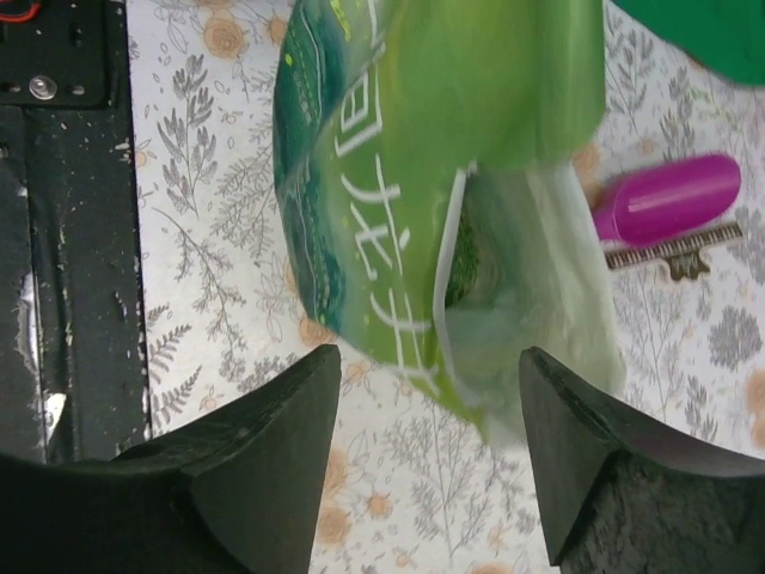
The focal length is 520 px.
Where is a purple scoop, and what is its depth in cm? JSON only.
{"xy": [674, 196], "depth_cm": 40.7}
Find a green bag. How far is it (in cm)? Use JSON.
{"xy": [410, 102], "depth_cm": 16.3}
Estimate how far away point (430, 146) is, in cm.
16.6
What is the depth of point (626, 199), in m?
0.410
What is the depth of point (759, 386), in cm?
48.6
